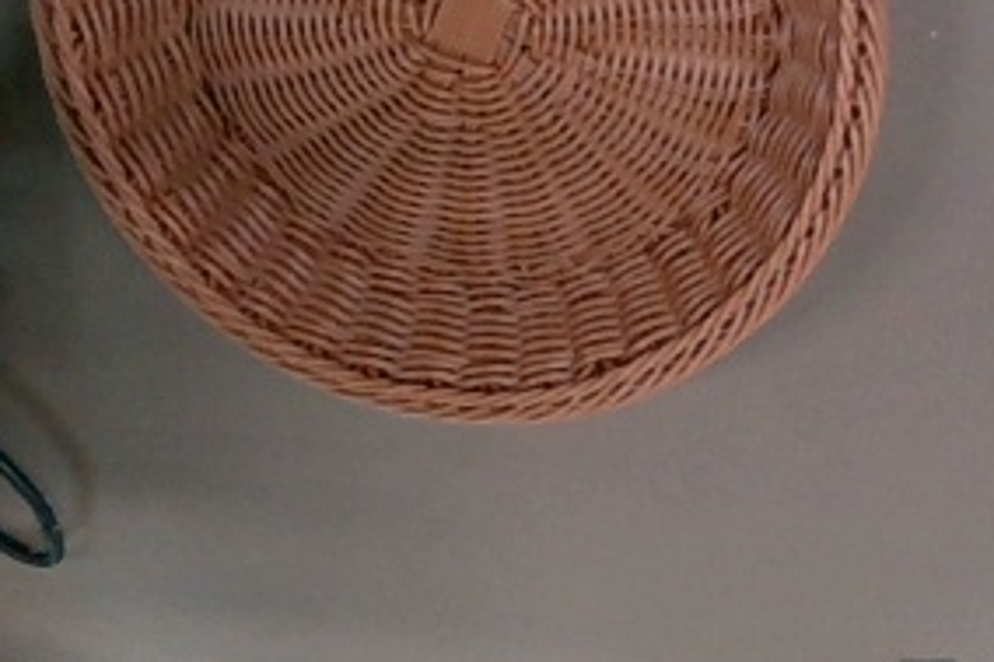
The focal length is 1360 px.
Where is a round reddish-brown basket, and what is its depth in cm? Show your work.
Position in the image: (463, 8)
Endpoints: (33, 0), (883, 0)
Span in pixels = 883 - 33 = 850 px
Actual span ≈ 28.7 cm
Distance = focal length × actual span / span in pixels = 1360 × 28.7 / 850 = 45.9 cm
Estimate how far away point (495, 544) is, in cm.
61.0
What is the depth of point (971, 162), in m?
0.524
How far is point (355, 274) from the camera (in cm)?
53.6
